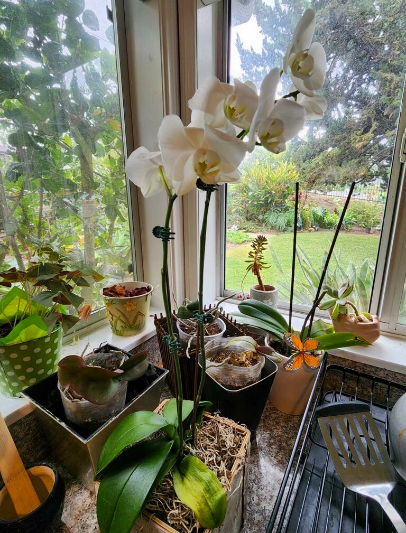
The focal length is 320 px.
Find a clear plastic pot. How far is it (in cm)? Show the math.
Position in the image: (95, 410)
Edges: (80, 426), (120, 354)
Span in pixels = sqrt((120 - 80)^2 + (426 - 354)^2) = 82 px
Real span ≈ 10.8 cm
Distance from the camera = focal length * real span / span in pixels = 320 * 10.8 / 82 = 42.1 cm
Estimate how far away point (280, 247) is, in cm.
71.3
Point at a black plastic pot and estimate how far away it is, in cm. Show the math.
Position in the image: (241, 398)
Edges: (210, 408), (270, 390)
Span in pixels = sqrt((270 - 210)^2 + (408 - 390)^2) = 63 px
Real span ≈ 9.3 cm
Distance from the camera = focal length * real span / span in pixels = 320 * 9.3 / 63 = 47.2 cm
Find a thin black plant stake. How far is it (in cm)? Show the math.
Position in the image: (327, 264)
Edges: (302, 339), (353, 181)
Span in pixels = sqrt((353 - 302)^2 + (339 - 181)^2) = 166 px
Real span ≈ 26.6 cm
Distance from the camera = focal length * real span / span in pixels = 320 * 26.6 / 166 = 51.3 cm
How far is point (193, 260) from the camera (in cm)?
71.2
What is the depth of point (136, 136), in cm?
66.7
